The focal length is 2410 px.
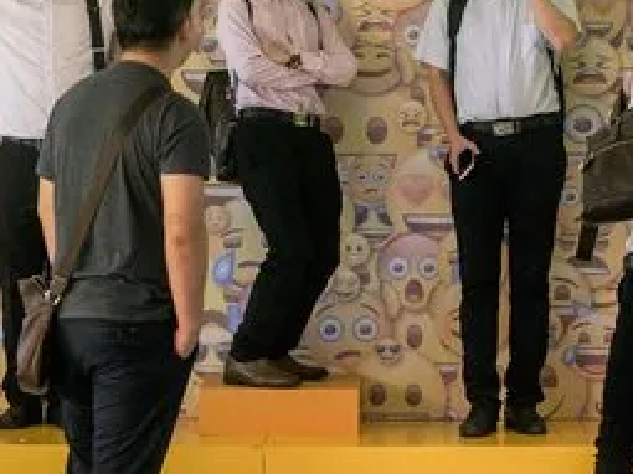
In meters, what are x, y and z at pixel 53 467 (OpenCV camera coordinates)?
(-0.87, 0.77, 8.01)

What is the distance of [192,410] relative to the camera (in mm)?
8760

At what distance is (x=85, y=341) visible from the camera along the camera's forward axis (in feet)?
18.1

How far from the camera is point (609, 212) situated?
631cm

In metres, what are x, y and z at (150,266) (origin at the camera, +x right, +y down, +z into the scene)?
(-0.38, 0.07, 5.52)

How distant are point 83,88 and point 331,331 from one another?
3326mm

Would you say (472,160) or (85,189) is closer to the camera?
(85,189)

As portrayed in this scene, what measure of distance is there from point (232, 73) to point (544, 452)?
168cm

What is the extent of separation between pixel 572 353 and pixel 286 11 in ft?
5.51

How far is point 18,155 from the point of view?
8261 millimetres

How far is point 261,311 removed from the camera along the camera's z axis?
27.3 ft

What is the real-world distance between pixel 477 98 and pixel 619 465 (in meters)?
2.23

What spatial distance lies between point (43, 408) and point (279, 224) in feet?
3.54

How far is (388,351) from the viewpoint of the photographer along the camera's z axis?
880 cm

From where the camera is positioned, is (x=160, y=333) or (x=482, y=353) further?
(x=482, y=353)

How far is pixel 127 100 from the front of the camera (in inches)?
216

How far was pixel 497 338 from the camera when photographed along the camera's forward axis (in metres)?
8.50

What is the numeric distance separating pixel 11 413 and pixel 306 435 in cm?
104

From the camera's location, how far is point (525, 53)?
8.33m

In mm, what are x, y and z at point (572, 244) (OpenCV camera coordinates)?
(941, 27, 8881)

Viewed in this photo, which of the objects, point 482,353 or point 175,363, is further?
point 482,353
